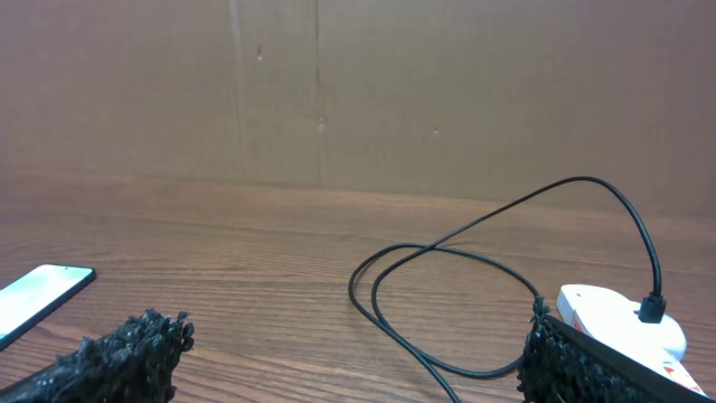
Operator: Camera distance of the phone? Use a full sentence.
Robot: The distance between the camera and the phone comes out to 38.9 cm.
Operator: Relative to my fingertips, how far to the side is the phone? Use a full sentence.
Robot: Relative to the jaws, the side-to-side position of the phone is 33.4 cm left.
